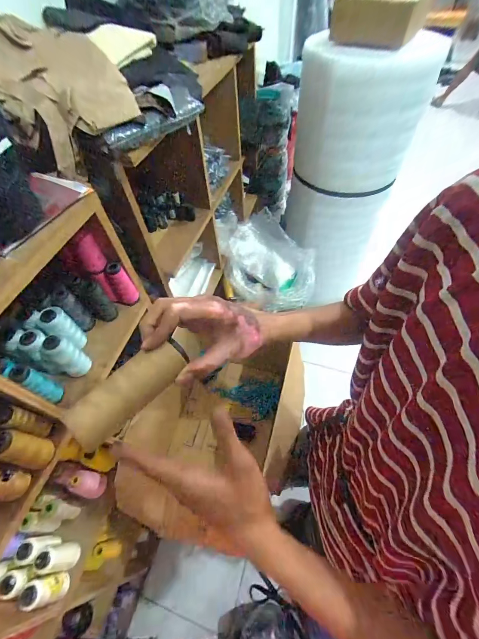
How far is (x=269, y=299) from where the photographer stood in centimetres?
116.6

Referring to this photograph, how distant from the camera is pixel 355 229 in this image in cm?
140.9

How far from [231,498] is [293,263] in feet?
3.42

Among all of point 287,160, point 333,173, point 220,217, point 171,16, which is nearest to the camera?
point 171,16

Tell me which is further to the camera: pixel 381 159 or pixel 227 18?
pixel 381 159

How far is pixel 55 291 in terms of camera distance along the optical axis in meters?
0.57

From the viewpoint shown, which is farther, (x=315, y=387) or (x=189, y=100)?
(x=315, y=387)

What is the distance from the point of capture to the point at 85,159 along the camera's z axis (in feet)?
1.73

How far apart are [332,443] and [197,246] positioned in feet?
2.74

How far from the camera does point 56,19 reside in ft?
2.08

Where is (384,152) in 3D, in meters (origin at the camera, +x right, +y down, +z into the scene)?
(0.552, -0.639, 1.093)

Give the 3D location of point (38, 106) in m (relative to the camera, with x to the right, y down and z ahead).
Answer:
(-0.355, -0.375, 0.505)

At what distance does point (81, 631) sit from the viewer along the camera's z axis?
81.4cm

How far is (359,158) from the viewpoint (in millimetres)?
1072

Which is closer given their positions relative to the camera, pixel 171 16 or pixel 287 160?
pixel 171 16

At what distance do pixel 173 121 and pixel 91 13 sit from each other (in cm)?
45.9

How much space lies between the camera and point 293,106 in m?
1.34

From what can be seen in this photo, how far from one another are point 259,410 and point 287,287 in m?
0.49

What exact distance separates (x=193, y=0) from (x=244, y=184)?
30.92 inches

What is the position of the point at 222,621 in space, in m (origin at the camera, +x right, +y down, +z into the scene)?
(-0.064, 1.130, 1.072)

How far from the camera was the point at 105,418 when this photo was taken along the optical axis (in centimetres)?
24.9

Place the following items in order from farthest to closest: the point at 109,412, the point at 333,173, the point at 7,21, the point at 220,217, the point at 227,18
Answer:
the point at 220,217 > the point at 333,173 > the point at 227,18 > the point at 7,21 > the point at 109,412

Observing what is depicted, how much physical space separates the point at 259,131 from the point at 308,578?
5.024 feet
